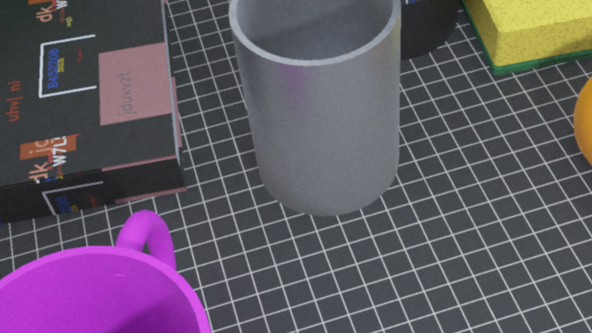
Please determine whether the mug near (326, 103) is closer to the camera than pixel (535, 23).
(A) No
(B) Yes
B
What's the camera's distance to the sponge near (532, 9)?
(A) 9 in
(B) 17 in
B
How far does pixel (535, 21) lie from the point of view of this shot?
(A) 53 in
(B) 17 in
(C) 30 in
B
Distance between the sponge near (532, 9) and pixel (169, 108) please
(A) 15 in
(B) 8 in
B
Tell me the distance from the viewpoint to pixel (227, 54).
(A) 10 in
(B) 37 in
(C) 5 in
(D) 19 in
D
Roughly how far is pixel (535, 23) from the mug near (326, 103) in the actual scene?
(A) 6 in
(B) 4 in
A
